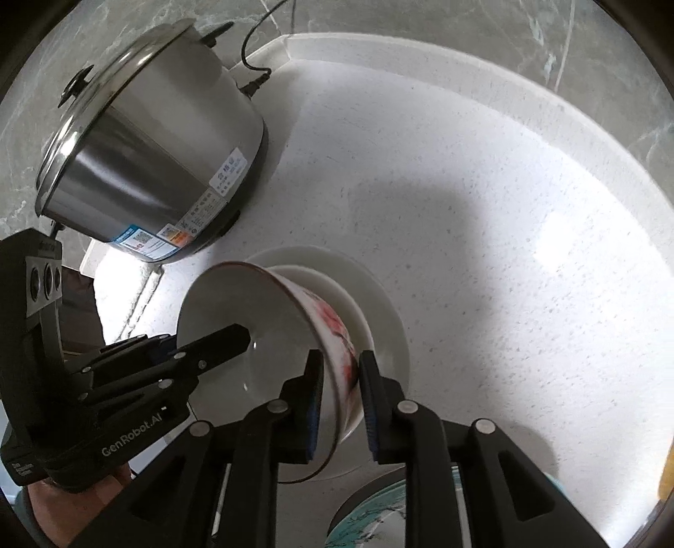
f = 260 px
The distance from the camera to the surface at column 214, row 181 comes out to 200 mm.
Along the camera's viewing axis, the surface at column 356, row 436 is 182 mm out.
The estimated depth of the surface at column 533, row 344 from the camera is 168 mm.
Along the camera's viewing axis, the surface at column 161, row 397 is 89 mm out.
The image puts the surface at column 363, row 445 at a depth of 178 mm.
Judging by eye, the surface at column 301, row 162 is 264 mm from the camera.
